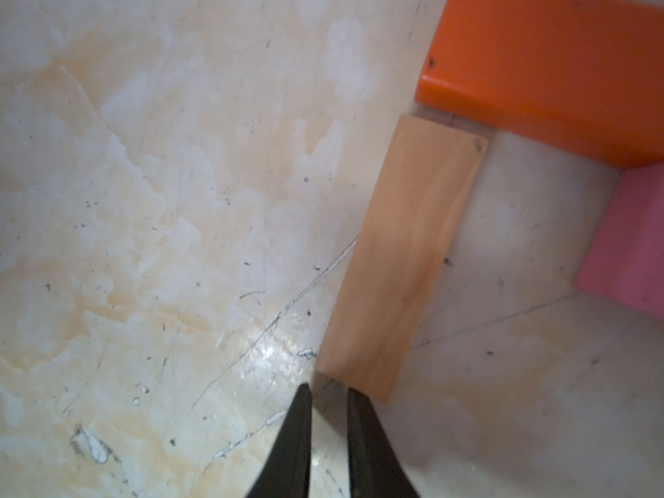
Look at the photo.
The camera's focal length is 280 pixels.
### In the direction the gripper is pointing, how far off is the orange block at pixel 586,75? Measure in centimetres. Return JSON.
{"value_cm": 1.5}

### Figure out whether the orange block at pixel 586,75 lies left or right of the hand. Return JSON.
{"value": "right"}

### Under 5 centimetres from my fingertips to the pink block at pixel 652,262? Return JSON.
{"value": false}

